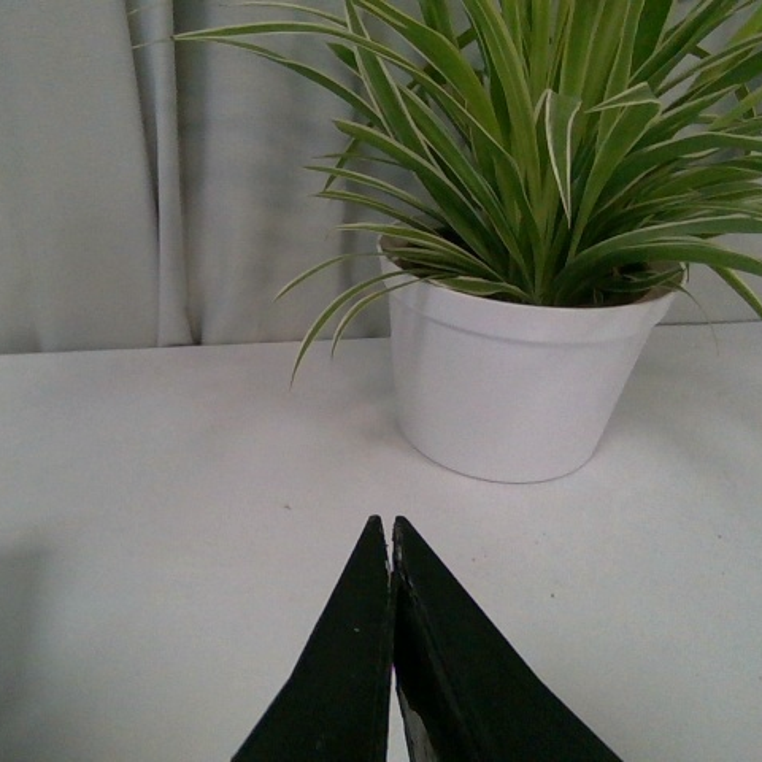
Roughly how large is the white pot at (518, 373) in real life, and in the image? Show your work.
True span ≈ 13.8 cm
Edges: (393, 381), (622, 387)
Span in pixels = √((622 - 393)² + (387 - 381)²) = 229 px
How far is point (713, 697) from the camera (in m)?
0.28
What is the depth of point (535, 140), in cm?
31.0
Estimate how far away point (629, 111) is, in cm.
25.6
